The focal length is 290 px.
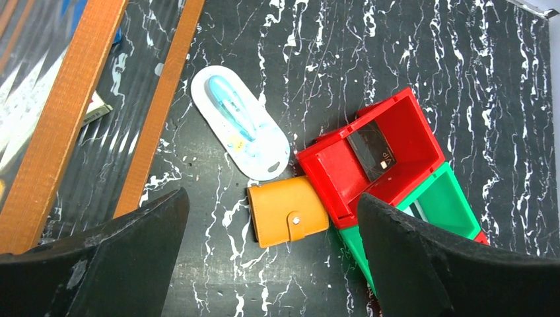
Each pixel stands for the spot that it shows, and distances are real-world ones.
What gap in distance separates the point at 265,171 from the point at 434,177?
0.234 metres

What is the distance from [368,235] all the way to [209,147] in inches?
10.59

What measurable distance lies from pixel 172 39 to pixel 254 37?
112 mm

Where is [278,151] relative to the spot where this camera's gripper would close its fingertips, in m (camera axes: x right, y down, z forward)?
(0.007, -0.031, 0.244)

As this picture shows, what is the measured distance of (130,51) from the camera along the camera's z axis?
33.5cm

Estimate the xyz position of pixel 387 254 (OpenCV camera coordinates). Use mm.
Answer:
(43, 35, 107)

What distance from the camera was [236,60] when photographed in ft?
1.268

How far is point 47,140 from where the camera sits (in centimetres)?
16.8

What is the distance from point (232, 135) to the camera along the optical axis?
37.1cm

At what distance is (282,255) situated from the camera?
0.384m

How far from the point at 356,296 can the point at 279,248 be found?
0.485 feet

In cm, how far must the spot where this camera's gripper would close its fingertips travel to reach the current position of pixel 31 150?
14.3

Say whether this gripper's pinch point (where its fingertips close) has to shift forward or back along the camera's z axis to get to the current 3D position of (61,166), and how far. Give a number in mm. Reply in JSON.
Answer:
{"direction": "forward", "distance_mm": 20}

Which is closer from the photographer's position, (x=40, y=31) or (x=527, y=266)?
(x=527, y=266)

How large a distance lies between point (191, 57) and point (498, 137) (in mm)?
614

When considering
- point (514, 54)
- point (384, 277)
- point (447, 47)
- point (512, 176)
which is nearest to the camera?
point (384, 277)

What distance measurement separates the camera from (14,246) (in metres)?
0.158

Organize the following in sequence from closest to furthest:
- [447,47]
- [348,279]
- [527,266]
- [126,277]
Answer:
[527,266], [126,277], [348,279], [447,47]

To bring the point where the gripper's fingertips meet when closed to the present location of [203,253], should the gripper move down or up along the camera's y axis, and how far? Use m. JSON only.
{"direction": "down", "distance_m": 0.095}

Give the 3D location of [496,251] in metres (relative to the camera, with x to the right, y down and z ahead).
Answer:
(0.057, 0.023, 0.072)

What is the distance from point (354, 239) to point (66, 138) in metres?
0.337

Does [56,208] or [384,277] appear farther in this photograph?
[56,208]

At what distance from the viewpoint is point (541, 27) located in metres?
0.680

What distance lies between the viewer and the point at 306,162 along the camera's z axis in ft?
1.242

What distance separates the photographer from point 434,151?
1.328ft

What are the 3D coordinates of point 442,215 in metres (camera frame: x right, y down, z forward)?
(0.265, 0.086, 0.449)

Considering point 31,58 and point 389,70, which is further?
point 389,70
